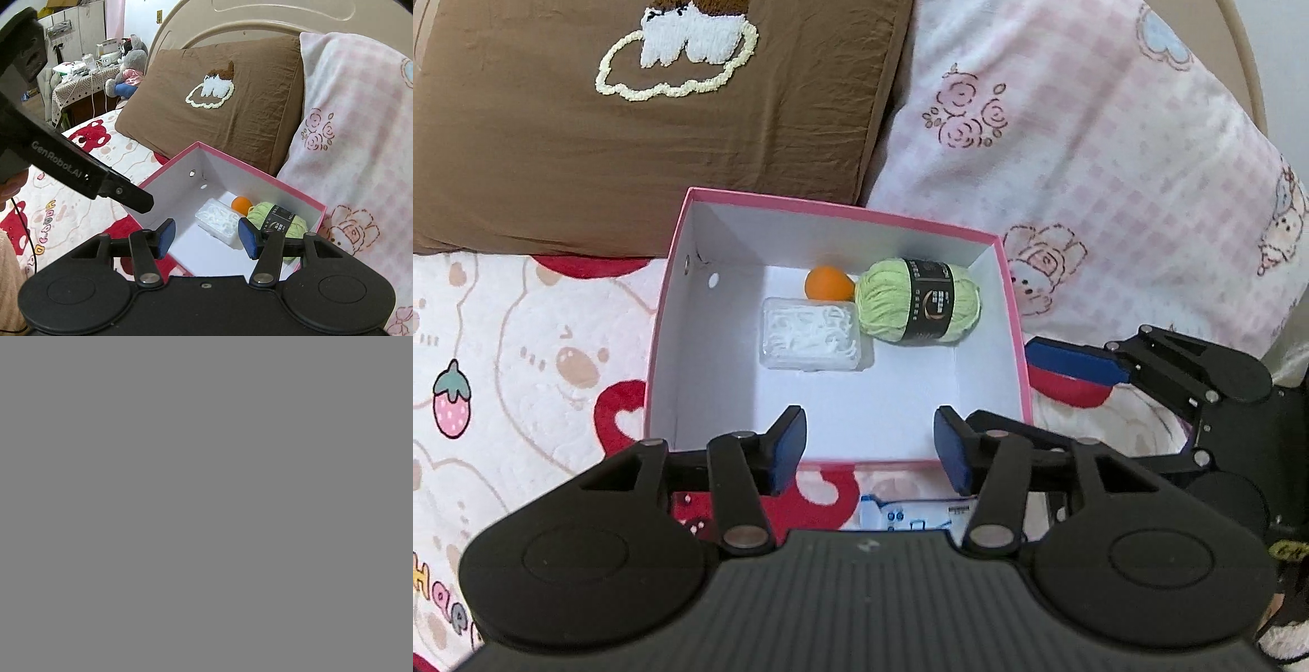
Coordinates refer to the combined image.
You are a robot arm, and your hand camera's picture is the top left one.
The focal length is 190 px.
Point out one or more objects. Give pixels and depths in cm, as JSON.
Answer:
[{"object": "yarn", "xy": [280, 220], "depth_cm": 27.9}, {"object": "cluttered side table", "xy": [77, 83], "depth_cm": 91.9}]

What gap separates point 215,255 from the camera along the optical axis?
32.6 cm

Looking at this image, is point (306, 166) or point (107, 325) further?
point (306, 166)

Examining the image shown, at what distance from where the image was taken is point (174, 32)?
577 mm

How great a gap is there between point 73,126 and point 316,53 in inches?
56.18

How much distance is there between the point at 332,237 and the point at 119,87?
120.8 cm

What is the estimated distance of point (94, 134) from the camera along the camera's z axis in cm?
65.7

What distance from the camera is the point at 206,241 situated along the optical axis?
347 millimetres

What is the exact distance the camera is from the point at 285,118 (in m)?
0.314

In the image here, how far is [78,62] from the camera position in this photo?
125.0 centimetres

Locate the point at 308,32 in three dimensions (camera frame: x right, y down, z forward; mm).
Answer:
(187, -266, 240)

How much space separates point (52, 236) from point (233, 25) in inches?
27.41

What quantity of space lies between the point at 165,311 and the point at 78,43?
9.952 ft

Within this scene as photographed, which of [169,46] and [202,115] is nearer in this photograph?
[202,115]

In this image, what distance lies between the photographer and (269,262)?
0.233ft

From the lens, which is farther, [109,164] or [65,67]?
[65,67]

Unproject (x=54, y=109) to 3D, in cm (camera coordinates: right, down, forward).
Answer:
(-99.0, -44.5, 89.5)

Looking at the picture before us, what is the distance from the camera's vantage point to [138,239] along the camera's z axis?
90mm
